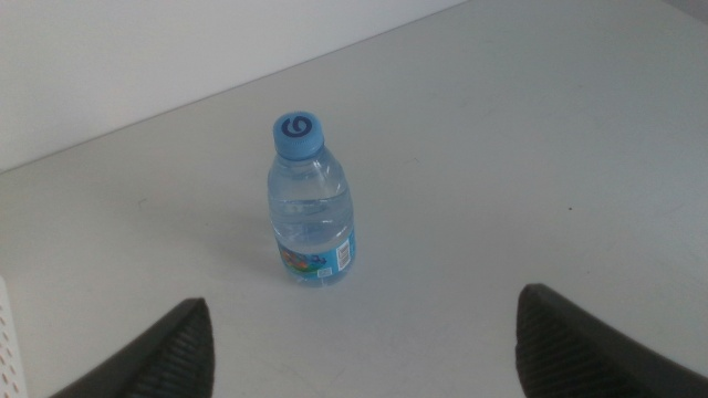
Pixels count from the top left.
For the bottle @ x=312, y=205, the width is six centimetres.
